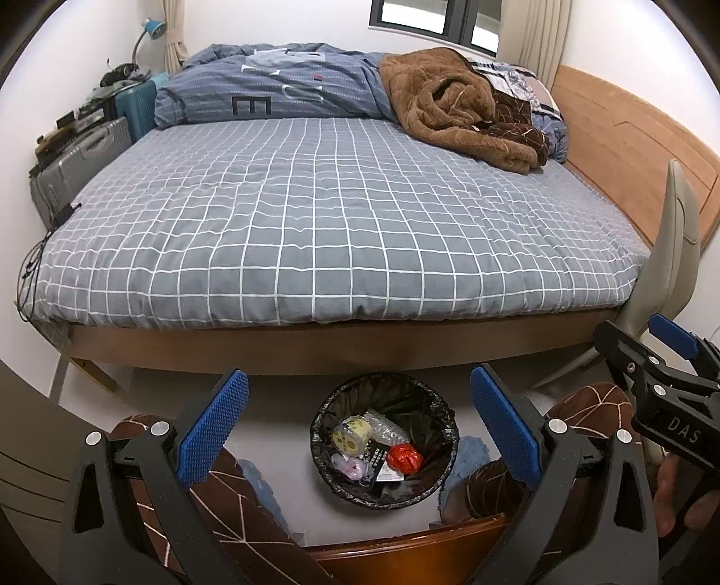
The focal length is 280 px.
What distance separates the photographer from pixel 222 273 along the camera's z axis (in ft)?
1.118

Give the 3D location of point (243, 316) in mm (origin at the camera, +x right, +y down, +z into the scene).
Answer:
(-153, 28, 349)

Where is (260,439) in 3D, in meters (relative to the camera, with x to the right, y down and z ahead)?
(-0.266, 0.395, 0.653)

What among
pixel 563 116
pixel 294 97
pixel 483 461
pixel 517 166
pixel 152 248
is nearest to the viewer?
pixel 152 248

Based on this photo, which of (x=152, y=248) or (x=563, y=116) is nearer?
(x=152, y=248)

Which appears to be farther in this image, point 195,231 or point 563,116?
point 563,116

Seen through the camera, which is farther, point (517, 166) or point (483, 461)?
point (517, 166)

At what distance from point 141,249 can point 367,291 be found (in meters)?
0.358

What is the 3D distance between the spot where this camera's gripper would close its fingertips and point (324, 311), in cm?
22.5

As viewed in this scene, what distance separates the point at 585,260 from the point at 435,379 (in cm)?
55.7

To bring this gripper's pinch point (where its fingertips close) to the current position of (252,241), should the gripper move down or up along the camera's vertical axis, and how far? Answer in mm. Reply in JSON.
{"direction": "up", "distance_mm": 110}

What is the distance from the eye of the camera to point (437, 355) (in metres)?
0.528

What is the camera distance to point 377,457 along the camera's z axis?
562 mm

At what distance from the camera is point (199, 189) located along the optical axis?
458mm

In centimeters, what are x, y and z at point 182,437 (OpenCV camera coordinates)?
(-5.3, 4.3, 6.4)

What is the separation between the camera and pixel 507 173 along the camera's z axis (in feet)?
2.373

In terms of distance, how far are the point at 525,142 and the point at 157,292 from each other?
1.095 meters

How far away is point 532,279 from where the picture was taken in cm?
41.1

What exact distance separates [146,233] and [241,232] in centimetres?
18.0

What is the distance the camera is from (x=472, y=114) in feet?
2.610

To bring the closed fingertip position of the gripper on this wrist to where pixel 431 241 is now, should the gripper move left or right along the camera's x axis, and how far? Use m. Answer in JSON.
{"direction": "right", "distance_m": 0.112}

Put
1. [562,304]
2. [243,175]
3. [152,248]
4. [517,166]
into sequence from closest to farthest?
[152,248], [562,304], [243,175], [517,166]

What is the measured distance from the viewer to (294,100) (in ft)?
2.700

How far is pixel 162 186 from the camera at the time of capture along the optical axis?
18.37 inches

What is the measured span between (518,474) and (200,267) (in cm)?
39.6

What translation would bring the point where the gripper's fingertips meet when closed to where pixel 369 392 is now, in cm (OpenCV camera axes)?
(2.5, 17.8, 45.1)

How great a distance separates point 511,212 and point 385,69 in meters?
0.810
